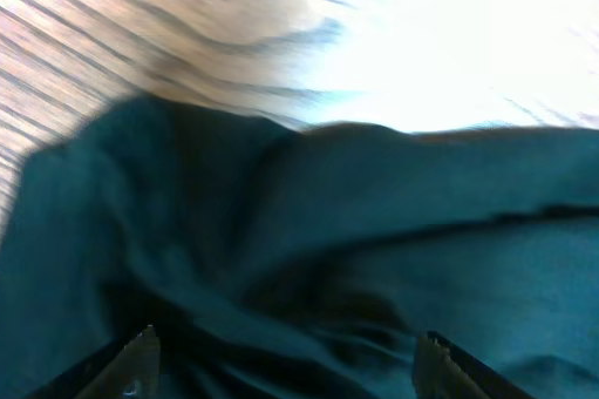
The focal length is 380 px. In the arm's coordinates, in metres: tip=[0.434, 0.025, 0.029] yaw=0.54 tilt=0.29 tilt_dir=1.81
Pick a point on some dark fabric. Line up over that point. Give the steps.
Dark fabric: at (299, 247)
Spot straight below the gripper: (277, 297)
Gap right in the image ≈ 0.007 m
Gap up in the image ≈ 0.018 m
Image right, in the arm's axes = (cos(yaw), sin(yaw)) = (cos(0.54), sin(0.54)) = (0.858, 0.514)
Image up, in the arm's axes = (-sin(yaw), cos(yaw)) = (-0.514, 0.858)
Move = gap right · image right + gap up · image up = 0.007 · (0.858, 0.514) + 0.018 · (-0.514, 0.858) = (-0.003, 0.019) m
Goal = tip + move = (0.434, 0.025) + (-0.003, 0.019) = (0.431, 0.044) m
Length of the move = √((-0.003)² + 0.019²) = 0.019 m
Lined up already (within 0.02 m)? 0.019 < 0.02, so yes
